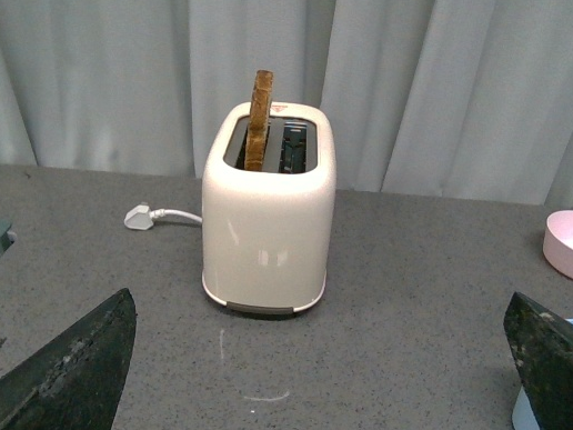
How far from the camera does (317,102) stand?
671 mm

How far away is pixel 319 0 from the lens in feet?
1.970

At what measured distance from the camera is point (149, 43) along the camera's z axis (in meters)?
0.622

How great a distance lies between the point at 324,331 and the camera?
18.36 inches

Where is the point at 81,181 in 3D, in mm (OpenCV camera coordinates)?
(-330, -54, 704)

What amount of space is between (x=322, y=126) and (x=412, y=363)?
273 mm

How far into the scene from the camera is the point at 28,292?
0.485 meters

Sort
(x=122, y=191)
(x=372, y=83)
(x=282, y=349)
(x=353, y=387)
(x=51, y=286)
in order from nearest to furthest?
1. (x=353, y=387)
2. (x=282, y=349)
3. (x=51, y=286)
4. (x=372, y=83)
5. (x=122, y=191)

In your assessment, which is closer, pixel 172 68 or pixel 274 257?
pixel 274 257

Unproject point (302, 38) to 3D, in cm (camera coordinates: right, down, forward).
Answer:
(2.2, -24.1, 61.0)

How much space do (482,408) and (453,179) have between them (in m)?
0.399

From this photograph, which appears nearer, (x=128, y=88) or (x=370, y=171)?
(x=128, y=88)

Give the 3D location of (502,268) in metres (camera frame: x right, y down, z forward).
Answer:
(0.281, 0.070, 0.580)

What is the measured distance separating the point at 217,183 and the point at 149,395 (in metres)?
0.198

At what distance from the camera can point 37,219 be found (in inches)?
23.91

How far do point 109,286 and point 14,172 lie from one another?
14.24 inches

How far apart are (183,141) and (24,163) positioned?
0.281 meters

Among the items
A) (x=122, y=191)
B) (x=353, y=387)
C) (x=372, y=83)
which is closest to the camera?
(x=353, y=387)

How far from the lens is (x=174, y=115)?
0.684 meters

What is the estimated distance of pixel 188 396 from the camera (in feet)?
1.279

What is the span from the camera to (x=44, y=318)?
1.490ft

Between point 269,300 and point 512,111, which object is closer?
point 269,300

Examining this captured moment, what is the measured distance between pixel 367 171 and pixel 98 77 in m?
0.440
